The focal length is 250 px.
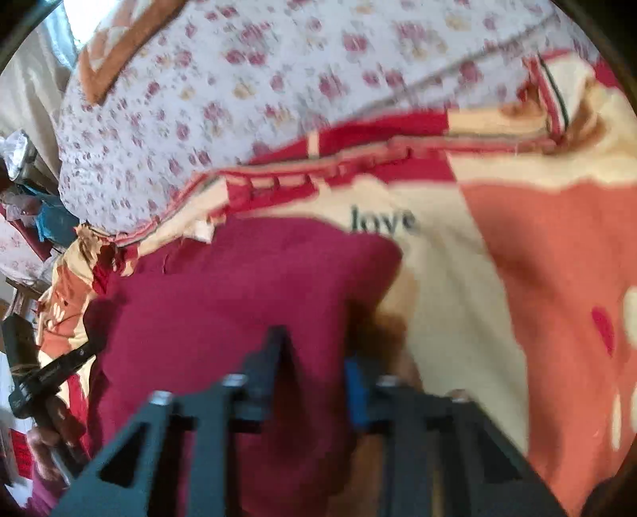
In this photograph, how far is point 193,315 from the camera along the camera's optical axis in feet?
0.537

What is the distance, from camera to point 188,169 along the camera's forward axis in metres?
0.307

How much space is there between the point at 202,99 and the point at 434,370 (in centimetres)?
36.6

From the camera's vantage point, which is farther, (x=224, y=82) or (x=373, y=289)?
(x=224, y=82)

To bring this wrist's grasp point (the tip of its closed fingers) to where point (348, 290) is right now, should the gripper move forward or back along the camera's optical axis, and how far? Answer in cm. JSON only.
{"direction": "back", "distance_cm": 1.9}

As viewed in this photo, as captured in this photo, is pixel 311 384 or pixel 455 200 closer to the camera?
pixel 311 384

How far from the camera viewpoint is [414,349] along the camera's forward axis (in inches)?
4.25

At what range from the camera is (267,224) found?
0.654 ft

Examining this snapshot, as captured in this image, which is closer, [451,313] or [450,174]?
[451,313]

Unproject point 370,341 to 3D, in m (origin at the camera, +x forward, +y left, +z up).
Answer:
(0.120, -0.032, -0.037)

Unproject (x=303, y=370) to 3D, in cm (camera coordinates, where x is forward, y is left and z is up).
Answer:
(10.0, 0.2, -4.3)

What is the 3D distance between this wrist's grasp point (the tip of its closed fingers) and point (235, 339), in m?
0.044

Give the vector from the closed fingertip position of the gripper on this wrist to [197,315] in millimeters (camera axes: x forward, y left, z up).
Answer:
(33, 81, 5)

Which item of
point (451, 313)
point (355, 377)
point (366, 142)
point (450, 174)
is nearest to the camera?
point (355, 377)

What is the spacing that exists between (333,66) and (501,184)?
19.5 centimetres

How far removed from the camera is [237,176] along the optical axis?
273 mm

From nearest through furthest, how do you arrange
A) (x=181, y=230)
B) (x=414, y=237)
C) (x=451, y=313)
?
(x=451, y=313), (x=414, y=237), (x=181, y=230)

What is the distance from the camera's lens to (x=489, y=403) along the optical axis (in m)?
0.072

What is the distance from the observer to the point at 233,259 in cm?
20.0

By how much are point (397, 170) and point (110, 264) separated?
23.82 inches

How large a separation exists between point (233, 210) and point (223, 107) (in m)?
0.137

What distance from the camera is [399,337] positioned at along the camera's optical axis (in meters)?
0.115

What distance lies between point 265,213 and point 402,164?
0.143 m

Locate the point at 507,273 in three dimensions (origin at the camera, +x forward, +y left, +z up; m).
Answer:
(0.099, -0.107, -0.001)

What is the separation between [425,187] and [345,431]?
170mm

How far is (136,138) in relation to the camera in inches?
11.88

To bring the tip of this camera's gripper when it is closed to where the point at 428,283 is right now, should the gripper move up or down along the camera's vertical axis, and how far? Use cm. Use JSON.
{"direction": "up", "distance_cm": 3.0}
